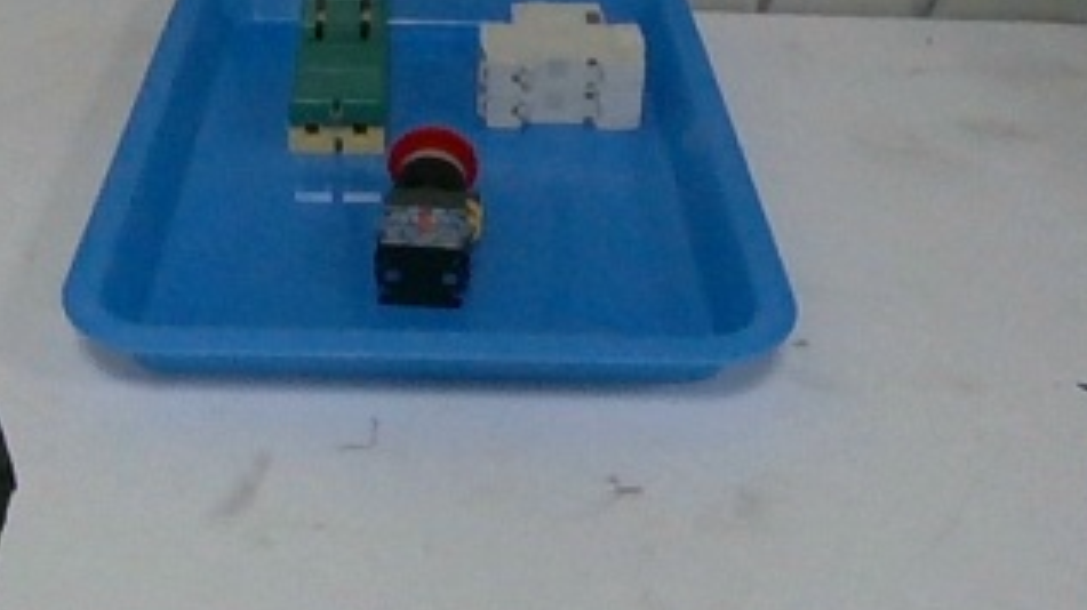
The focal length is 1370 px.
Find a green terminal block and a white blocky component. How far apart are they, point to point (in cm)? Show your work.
Green terminal block: pixel (337, 104), depth: about 60.6 cm
White blocky component: pixel (560, 63), depth: about 62.7 cm
Gap in the image plane: about 10.2 cm
Depth gap = 62.7 - 60.6 = 2.1 cm
Distance = sqrt(gap in the image plane^2 + depth gap^2) = sqrt(10.2^2 + 2.1^2) = 10.4 cm
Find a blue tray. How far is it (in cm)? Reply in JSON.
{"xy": [629, 262], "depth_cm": 55.5}
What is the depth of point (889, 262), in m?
0.563
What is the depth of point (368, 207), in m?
0.584
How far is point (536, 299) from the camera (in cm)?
53.4
